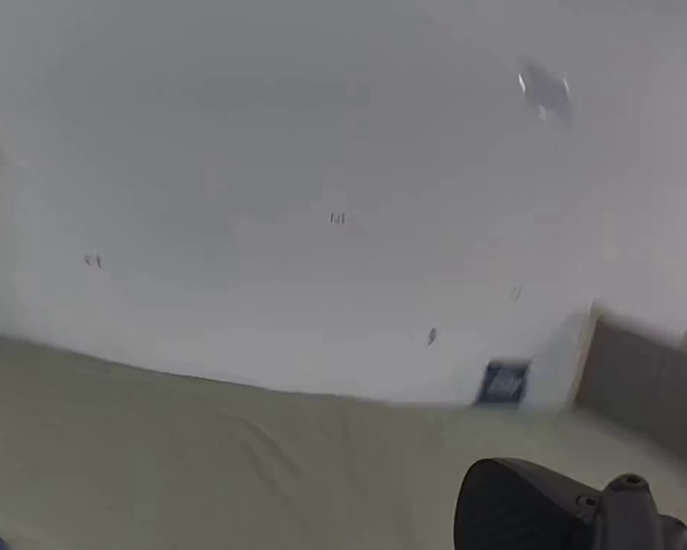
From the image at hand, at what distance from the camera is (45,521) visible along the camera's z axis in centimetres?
37.0

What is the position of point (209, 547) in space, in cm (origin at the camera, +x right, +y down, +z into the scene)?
(-14.9, 35.5, 44.7)

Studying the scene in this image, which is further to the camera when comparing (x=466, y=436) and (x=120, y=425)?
(x=466, y=436)

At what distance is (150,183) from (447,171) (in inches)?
32.34

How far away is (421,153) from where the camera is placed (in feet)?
3.746

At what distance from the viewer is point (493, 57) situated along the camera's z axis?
3.820ft

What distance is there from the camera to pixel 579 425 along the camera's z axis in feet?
3.736

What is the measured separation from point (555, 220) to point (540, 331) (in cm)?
35.6

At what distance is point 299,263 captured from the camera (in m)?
1.097

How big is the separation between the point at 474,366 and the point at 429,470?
1.794ft

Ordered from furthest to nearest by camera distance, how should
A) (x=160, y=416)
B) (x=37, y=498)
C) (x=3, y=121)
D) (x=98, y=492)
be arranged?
1. (x=3, y=121)
2. (x=160, y=416)
3. (x=98, y=492)
4. (x=37, y=498)

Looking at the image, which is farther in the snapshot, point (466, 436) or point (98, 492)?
point (466, 436)

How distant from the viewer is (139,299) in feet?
3.309

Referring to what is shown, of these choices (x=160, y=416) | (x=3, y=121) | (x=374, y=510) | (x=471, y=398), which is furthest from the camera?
(x=471, y=398)

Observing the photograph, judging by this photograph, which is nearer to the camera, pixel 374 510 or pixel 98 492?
pixel 98 492

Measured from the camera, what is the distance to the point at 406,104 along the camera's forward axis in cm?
111.3

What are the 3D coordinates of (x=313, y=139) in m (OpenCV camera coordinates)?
(-0.068, -0.354, 1.062)

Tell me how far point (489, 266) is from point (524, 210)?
0.212m

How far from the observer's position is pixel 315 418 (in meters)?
0.936

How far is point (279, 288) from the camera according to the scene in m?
1.093

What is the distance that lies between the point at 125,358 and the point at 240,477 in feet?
1.938

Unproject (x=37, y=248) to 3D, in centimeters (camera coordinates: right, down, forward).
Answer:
(-82.6, -7.0, 92.4)

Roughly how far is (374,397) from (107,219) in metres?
0.905
